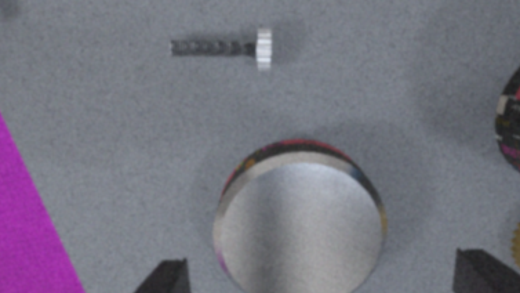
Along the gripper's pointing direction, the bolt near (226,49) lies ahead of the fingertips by 3.3 inches.
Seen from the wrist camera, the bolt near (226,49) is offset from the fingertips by 1.5 inches left.
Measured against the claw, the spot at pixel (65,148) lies left.
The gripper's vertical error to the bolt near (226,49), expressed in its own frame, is 2.6 inches up.
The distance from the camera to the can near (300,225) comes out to 7.4 inches.
